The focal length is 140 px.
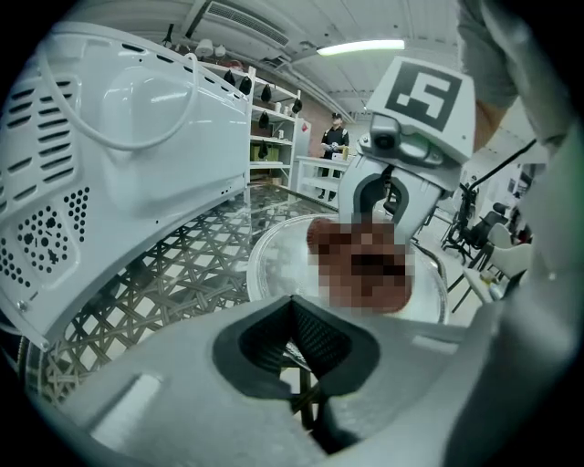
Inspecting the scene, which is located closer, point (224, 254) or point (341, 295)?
point (341, 295)

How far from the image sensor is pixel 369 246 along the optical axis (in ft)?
0.268

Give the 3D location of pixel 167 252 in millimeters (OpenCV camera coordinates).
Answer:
(-188, 31, 168)

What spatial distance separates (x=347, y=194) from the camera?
0.142m

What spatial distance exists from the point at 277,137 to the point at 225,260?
279.9 centimetres

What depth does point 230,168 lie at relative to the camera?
0.241 meters

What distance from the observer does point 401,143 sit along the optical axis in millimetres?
90

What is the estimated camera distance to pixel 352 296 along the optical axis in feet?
0.282

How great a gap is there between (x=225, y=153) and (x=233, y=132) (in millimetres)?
45

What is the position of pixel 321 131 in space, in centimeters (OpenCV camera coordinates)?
(91.0, -297.6, 351.9)

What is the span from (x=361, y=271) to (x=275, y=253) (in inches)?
5.06

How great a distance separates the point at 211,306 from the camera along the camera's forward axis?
0.378 feet

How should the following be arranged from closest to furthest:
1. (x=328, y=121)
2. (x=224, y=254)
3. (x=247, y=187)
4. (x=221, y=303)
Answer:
1. (x=221, y=303)
2. (x=224, y=254)
3. (x=247, y=187)
4. (x=328, y=121)

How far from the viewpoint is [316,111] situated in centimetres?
303.0

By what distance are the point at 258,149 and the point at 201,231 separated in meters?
2.223

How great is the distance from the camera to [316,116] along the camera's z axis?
10.179 ft

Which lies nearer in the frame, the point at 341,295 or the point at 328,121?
the point at 341,295
